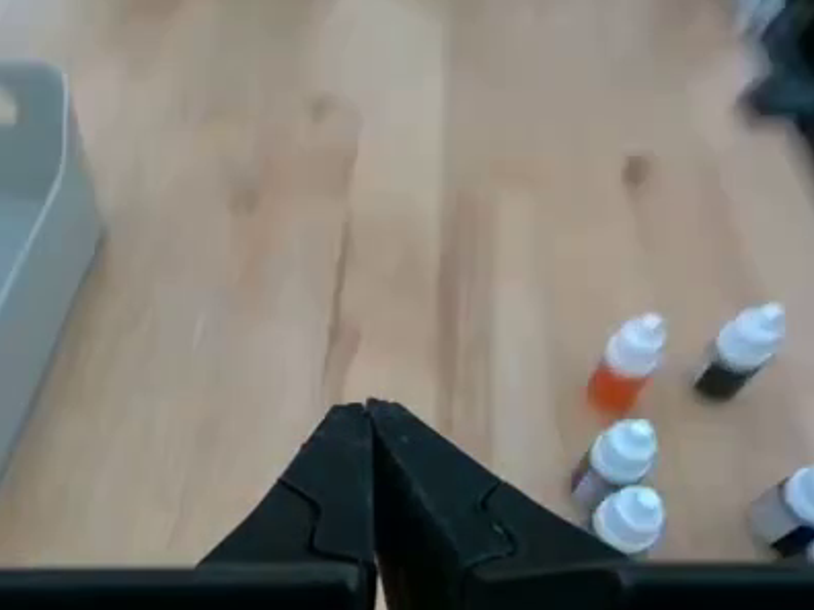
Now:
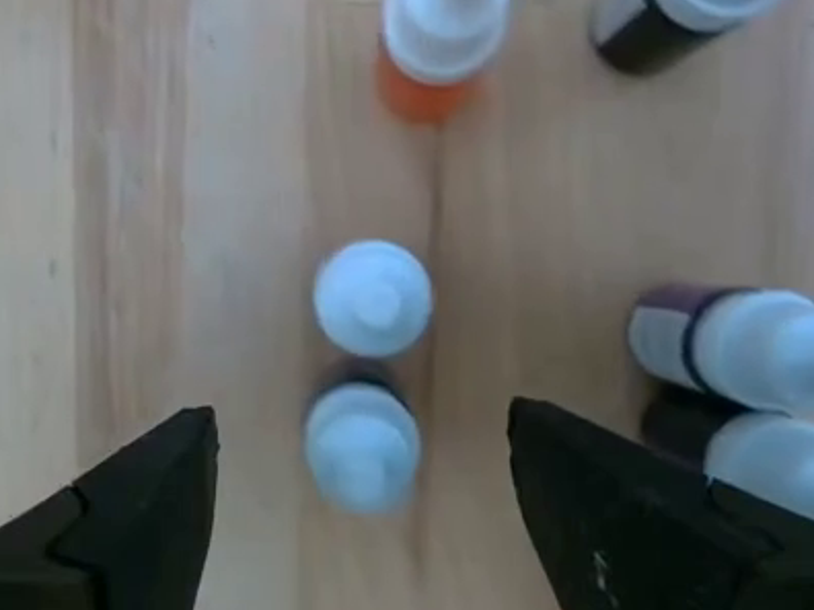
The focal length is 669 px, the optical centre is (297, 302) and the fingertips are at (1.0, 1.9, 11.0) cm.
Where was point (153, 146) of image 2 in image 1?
[478, 409]
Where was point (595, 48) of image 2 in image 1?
[692, 389]
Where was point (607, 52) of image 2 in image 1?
[700, 386]
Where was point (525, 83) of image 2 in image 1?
[662, 400]
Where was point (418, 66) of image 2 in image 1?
[627, 365]
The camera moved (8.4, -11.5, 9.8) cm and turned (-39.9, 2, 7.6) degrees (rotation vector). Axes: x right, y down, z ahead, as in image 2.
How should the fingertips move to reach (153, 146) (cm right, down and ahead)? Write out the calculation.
In image 1: (478, 409)
Lens distortion: small
Corrected for the turn = (478, 409) rotated by (39.9, -2, -7.6) degrees = (459, -124)
Parallax in x = 459 - 153 = 306 px
Pixels from centre = 459 - 297 = 162 px
Depth = (focal length * move right - pixels from centre * move ahead) / parallax = (669 * 8.4 - 162 * 9.8) / 306 = (5619.6 - 1587.6) / 306 = 4032 / 306 = 13.2 cm
Right of the camera = (x - centre x) * depth / focal length = (153 - 297) * 13.2 / 669 = -2.8 cm
Down from the camera = (y - centre y) * depth / focal length = (146 - 302) * 13.2 / 669 = -3.1 cm
From the fingertips = (right, down, depth) - fingertips = (-2.8, -3.1, 13.2) - (1.0, 1.9, 11.0) = (-3.8, -5.0, 2.2) cm
If I closed now, would that point be between the fingertips? no
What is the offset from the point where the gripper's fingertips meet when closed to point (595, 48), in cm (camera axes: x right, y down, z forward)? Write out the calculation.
In image 1: (692, 389)
Lens distortion: small
Corrected for the turn = (692, 389) rotated by (39.9, -2, -7.6) degrees = (712, -188)
Parallax in y = -188 - 48 = -236 px
Pixels from centre = -188 - 302 = -490 px
Depth = (focal length * move down - pixels from centre * move ahead) / parallax = (669 * (-11.5) - (-490) * 9.8) / (-236) = (-7693.5 - (-4802)) / (-236) = -2891.5 / (-236) = 12.3 cm
Right of the camera = (x - centre x) * depth / focal length = (595 - 297) * 12.3 / 669 = 5.5 cm
Down from the camera = (y - centre y) * depth / focal length = (48 - 302) * 12.3 / 669 = -4.7 cm
From the fingertips = (right, down, depth) - fingertips = (5.5, -4.7, 12.3) - (1.0, 1.9, 11.0) = (4.5, -6.6, 1.3) cm
If I closed now, would that point be between the fingertips? no
